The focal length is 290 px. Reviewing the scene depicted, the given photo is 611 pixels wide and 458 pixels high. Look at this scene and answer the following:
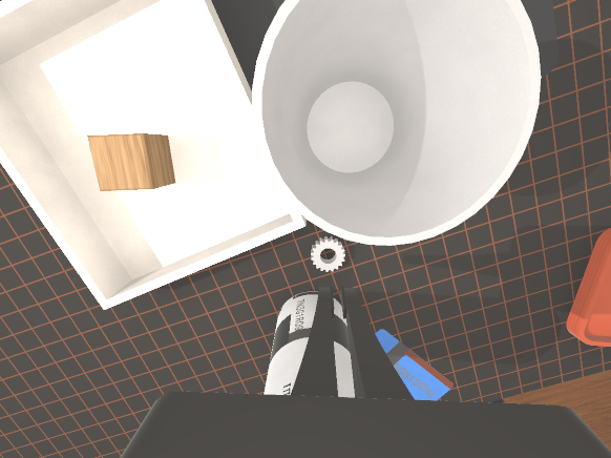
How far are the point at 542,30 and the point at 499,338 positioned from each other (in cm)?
21.6

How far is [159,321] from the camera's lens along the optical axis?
0.23 meters

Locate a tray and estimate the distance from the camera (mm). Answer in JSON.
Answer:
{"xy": [124, 82], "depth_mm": 176}

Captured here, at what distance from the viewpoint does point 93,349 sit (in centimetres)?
23.5

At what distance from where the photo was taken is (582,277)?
21.2cm

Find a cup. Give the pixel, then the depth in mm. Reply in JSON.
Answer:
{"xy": [395, 99], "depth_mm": 165}

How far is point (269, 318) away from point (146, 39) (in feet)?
0.66

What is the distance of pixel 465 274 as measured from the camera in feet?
0.70

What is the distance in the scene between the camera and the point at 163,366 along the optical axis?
0.24m

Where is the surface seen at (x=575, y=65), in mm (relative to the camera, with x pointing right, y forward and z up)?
(168, 172, 102)

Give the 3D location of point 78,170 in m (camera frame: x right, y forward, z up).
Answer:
(-0.150, 0.191, 0.039)

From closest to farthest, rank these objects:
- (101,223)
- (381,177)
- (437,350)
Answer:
(381,177) → (101,223) → (437,350)

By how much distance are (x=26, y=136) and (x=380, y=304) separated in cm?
26.0

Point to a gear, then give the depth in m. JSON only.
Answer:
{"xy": [328, 263], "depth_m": 0.204}

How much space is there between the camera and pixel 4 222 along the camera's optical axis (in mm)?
206

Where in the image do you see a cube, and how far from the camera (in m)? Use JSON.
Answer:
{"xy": [131, 161], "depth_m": 0.159}

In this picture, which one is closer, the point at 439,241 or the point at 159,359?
the point at 439,241

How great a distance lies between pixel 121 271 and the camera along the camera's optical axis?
20.7 centimetres

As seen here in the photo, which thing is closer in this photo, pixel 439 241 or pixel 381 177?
pixel 381 177

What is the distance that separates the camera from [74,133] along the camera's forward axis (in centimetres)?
18.5

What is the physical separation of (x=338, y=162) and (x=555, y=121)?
0.14m
